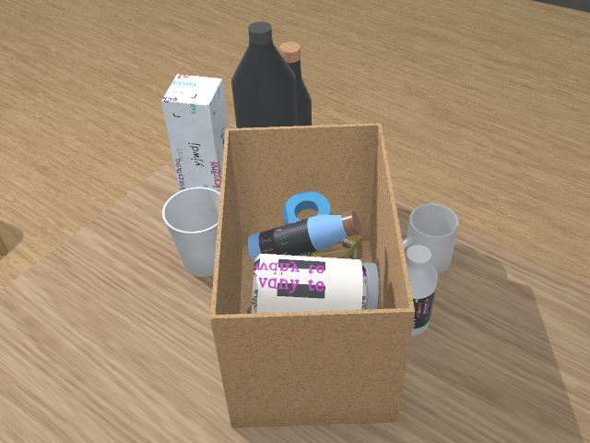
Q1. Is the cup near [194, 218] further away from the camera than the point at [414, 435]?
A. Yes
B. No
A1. A. Yes

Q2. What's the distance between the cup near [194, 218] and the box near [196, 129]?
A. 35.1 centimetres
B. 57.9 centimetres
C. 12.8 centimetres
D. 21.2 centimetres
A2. C. 12.8 centimetres

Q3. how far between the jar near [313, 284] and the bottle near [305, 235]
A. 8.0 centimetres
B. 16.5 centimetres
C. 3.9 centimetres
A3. A. 8.0 centimetres

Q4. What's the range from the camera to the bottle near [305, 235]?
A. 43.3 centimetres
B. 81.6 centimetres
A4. B. 81.6 centimetres

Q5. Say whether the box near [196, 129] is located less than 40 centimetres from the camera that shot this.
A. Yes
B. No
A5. B. No

